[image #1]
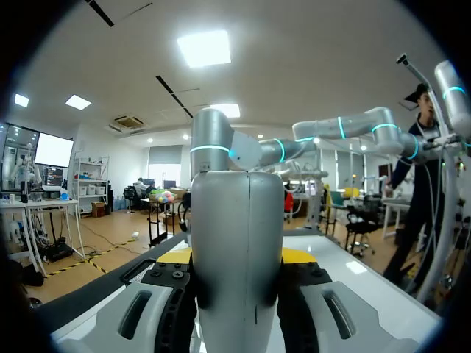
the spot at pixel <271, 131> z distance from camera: 4.15 m
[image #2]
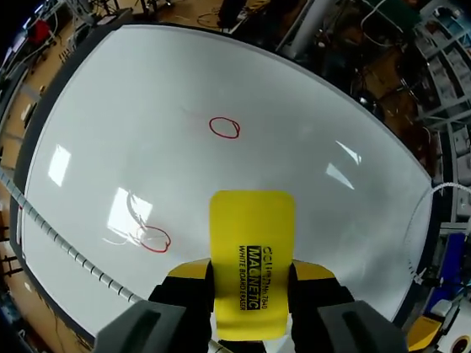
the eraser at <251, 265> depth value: 0.09 m
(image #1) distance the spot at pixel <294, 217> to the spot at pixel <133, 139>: 5.84 m
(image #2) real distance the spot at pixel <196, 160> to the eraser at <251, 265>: 0.14 m
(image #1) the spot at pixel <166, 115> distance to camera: 3.20 m
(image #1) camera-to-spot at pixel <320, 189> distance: 1.95 m
